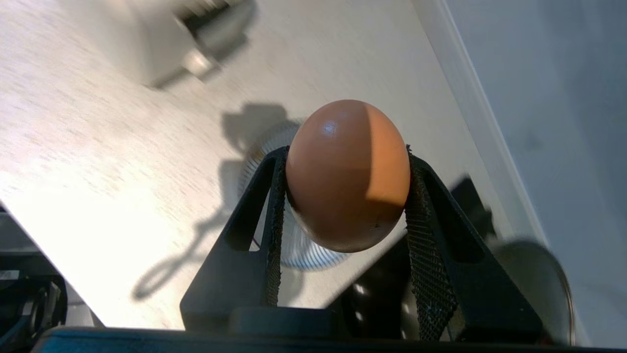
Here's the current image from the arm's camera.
Query: Is pixel x=216, y=117 at a shallower depth than pixel x=534, y=103?
Result: Yep
Query: Depth of pixel x=491, y=123 minus depth of pixel x=195, y=13?
Result: Something like 12.1 inches.
Query: depth of pixel x=212, y=224
Result: Somewhere near 14.6 inches.
Query: How far does pixel x=41, y=68 lie from the point of view of this shot?
Result: Its depth is about 11.8 inches.
